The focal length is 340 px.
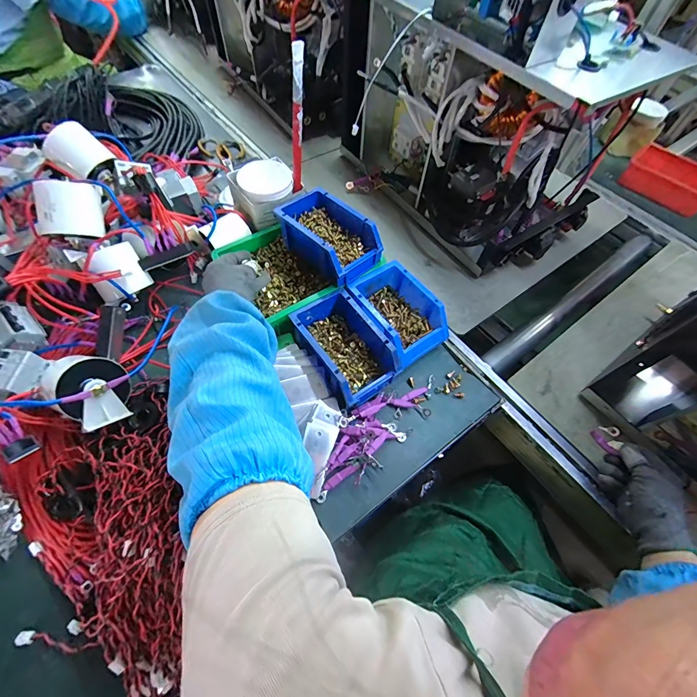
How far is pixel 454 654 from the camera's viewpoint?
18.3cm

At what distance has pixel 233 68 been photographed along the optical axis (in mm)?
1007

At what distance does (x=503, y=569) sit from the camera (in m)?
0.505

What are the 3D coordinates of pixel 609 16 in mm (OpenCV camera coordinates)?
(369, -469, 484)

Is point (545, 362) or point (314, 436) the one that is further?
point (545, 362)

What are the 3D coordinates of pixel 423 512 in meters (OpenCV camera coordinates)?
(0.127, 0.277, 0.578)

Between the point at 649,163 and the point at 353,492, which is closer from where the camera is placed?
the point at 353,492

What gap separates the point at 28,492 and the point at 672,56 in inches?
41.92

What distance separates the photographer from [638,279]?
0.690 meters

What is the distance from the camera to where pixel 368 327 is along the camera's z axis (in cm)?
51.6

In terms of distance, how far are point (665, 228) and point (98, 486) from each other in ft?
3.874

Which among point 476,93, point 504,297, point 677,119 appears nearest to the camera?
point 476,93

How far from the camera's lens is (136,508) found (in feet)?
1.176

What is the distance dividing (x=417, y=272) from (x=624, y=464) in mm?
463

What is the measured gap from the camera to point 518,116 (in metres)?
0.549

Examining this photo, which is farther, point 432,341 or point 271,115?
point 271,115

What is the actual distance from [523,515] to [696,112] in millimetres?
1651

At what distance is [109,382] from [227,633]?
1.235ft

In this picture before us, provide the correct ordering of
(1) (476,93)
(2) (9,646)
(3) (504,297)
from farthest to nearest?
(3) (504,297), (1) (476,93), (2) (9,646)

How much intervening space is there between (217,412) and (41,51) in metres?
1.463

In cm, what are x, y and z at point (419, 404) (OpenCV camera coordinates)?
(11.0, 8.6, 52.7)

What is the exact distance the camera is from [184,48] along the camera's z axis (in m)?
1.126

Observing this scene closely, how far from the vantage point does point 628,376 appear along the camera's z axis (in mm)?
515
